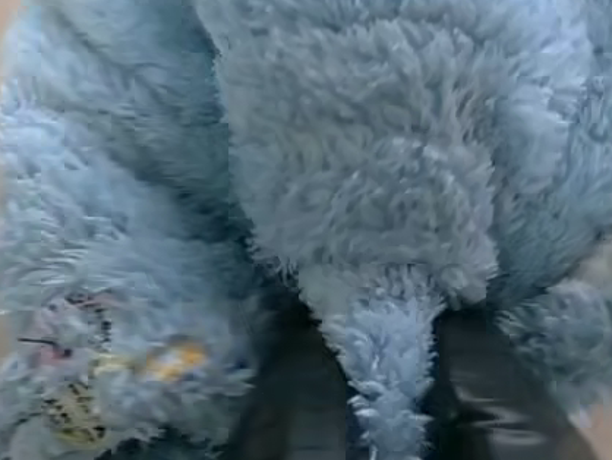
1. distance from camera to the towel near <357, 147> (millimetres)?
66 mm
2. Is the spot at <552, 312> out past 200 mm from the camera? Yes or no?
no
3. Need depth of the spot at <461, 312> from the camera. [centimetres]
7.4 cm
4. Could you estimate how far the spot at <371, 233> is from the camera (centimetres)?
6.8 cm
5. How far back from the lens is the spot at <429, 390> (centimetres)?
6.6 cm
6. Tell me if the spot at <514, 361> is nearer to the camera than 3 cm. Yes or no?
no
